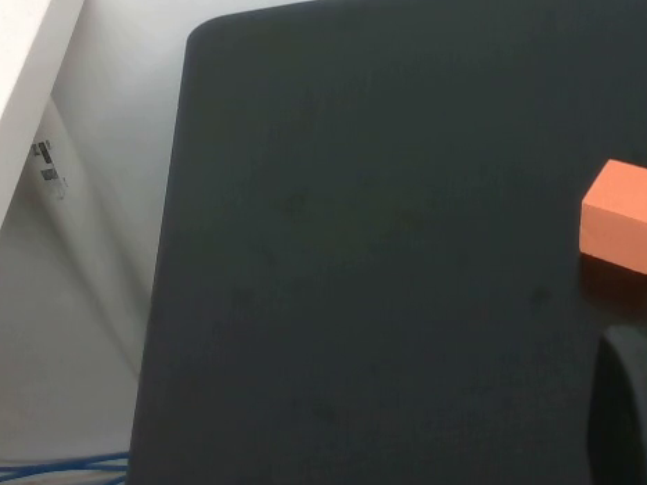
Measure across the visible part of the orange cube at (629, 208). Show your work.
True size ≈ 5.4 cm
Edge pixels: (614, 264), (641, 168)
Apparent size = √((641 - 614)² + (264 - 168)²) = 100 px
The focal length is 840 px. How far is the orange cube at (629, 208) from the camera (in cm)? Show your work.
Depth = focal length × true size / apparent size = 840 × 5.4 / 100 = 45.4 cm
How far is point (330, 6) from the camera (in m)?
0.723
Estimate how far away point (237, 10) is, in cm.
75.6
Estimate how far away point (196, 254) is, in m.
0.512
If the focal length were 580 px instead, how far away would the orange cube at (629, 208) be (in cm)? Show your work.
Depth = focal length × true size / apparent size = 580 × 5.4 / 100 = 31.3 cm
